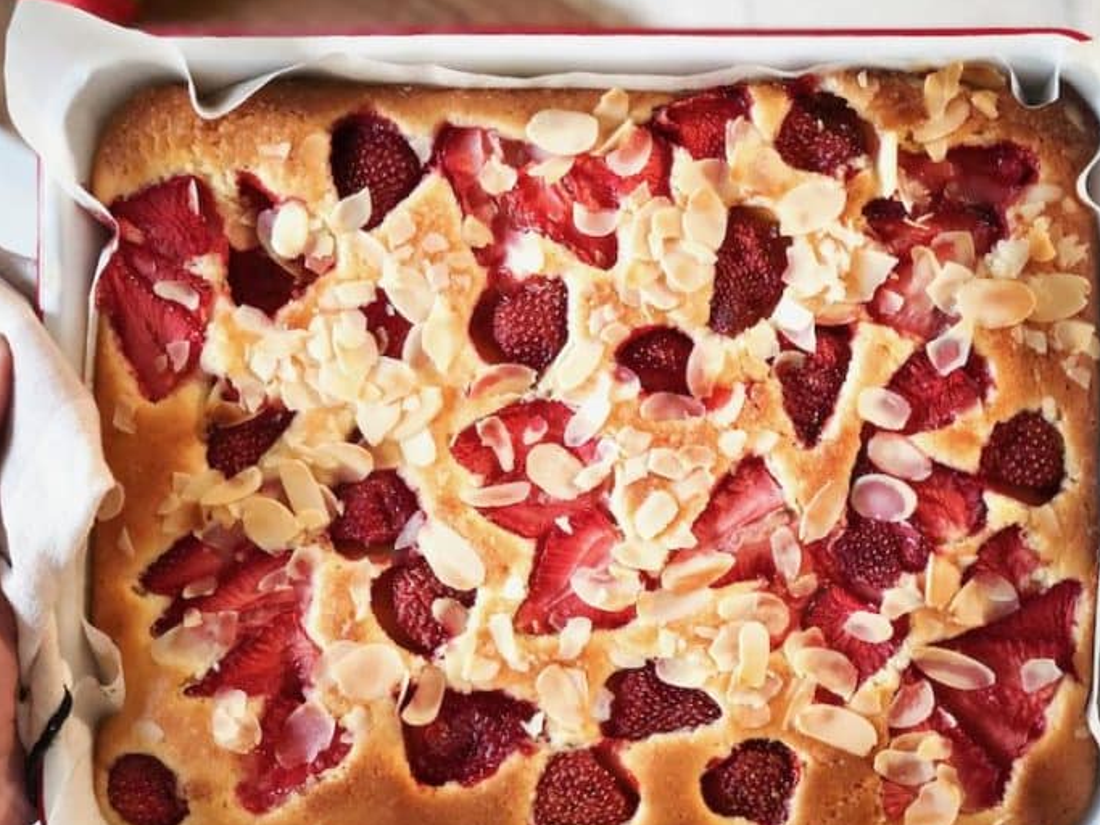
### How far from the camera would you say the baked cake @ [603, 469] is? (in centimeters)
70.6 centimetres

